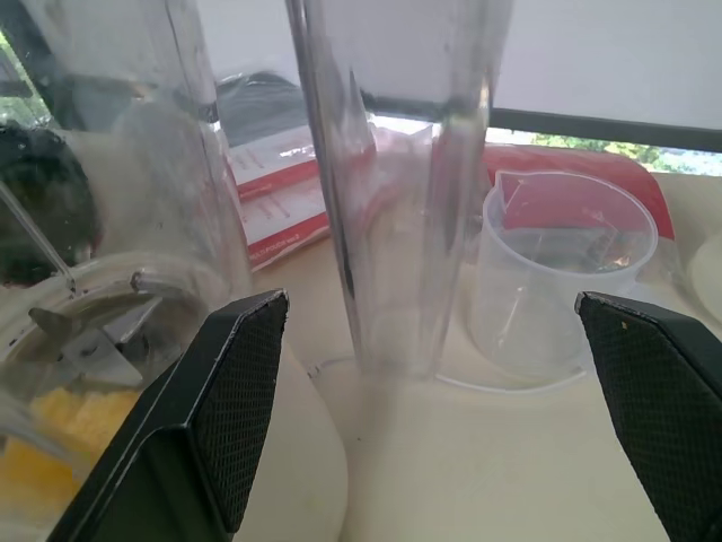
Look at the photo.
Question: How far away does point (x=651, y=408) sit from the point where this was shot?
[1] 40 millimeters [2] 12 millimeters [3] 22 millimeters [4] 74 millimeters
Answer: 4

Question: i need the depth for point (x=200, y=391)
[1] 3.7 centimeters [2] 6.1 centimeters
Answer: 2

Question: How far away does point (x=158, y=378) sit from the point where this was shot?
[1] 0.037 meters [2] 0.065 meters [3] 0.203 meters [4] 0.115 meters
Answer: 2

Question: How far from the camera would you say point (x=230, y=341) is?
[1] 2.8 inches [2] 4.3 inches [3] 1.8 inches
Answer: 1

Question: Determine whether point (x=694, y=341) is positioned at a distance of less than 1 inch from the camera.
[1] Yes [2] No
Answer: 2

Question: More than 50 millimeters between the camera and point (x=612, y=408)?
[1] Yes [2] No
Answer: 1

